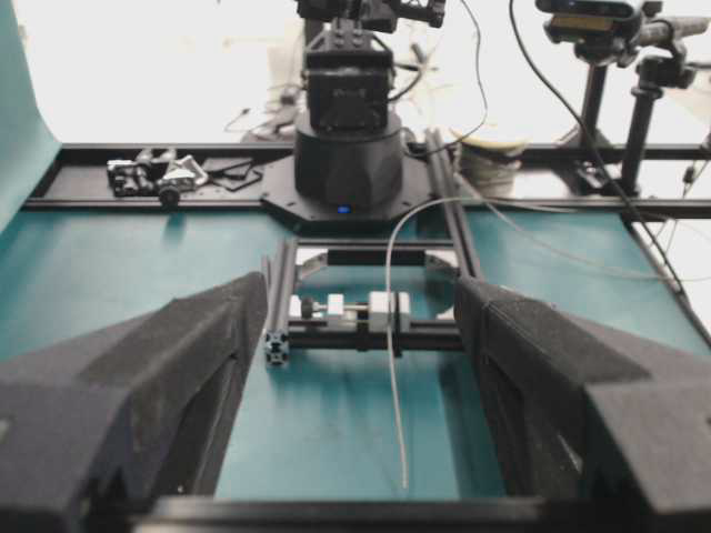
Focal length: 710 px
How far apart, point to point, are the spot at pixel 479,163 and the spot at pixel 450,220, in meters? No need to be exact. 0.14 m
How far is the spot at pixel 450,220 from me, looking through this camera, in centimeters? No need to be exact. 72 cm
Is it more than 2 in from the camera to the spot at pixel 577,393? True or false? true
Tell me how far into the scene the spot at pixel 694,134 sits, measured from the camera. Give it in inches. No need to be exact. 40 in
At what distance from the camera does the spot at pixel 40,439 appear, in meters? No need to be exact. 0.09 m
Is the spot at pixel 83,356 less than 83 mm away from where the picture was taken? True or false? false
